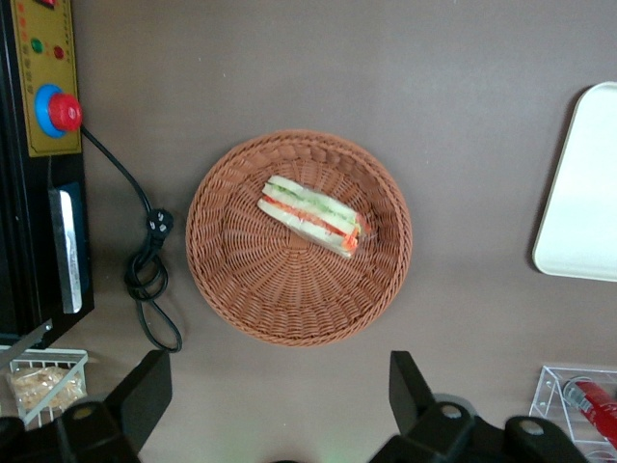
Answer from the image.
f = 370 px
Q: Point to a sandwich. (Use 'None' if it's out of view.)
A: (312, 215)
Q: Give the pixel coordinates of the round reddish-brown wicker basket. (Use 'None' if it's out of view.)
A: (280, 300)
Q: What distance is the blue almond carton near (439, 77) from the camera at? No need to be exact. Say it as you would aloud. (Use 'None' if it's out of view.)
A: None
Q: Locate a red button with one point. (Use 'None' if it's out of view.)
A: (59, 112)
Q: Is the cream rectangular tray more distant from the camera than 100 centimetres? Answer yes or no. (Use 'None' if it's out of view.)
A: No
